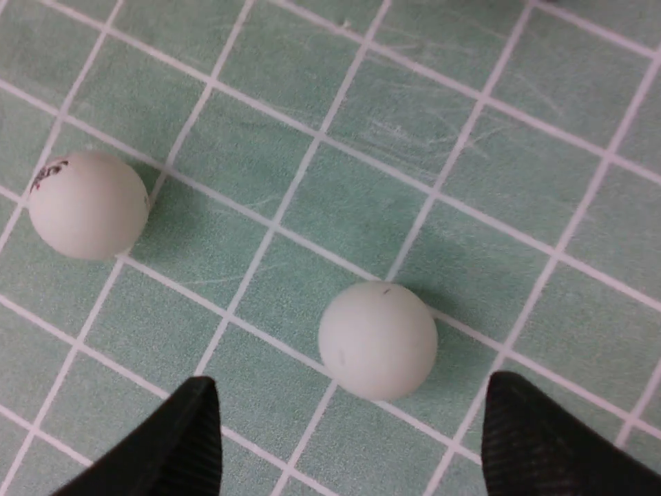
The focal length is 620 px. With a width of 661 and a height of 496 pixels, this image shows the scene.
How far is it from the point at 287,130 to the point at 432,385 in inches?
4.34

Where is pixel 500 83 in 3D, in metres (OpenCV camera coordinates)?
(0.062, -0.061, 0.232)

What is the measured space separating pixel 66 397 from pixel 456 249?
6.37 inches

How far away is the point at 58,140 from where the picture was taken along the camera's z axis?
253mm

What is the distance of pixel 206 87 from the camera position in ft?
0.811

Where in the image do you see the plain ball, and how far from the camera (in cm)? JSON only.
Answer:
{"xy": [378, 340], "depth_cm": 19.8}

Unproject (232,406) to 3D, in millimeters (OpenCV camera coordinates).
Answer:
(-37, 60, 237)

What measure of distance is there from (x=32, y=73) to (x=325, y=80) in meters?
0.120

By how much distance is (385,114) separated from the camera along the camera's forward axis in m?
0.238

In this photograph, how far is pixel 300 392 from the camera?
0.766 feet

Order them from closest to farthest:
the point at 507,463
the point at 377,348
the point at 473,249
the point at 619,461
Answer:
the point at 619,461 < the point at 507,463 < the point at 377,348 < the point at 473,249

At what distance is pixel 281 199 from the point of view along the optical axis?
9.42 inches

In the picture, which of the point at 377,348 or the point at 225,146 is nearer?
the point at 377,348

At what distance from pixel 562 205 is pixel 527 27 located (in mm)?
67

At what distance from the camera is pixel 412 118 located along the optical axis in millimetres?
236

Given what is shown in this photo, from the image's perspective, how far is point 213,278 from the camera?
0.241 meters

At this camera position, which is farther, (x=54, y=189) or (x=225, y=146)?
(x=225, y=146)

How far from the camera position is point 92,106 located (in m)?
0.252
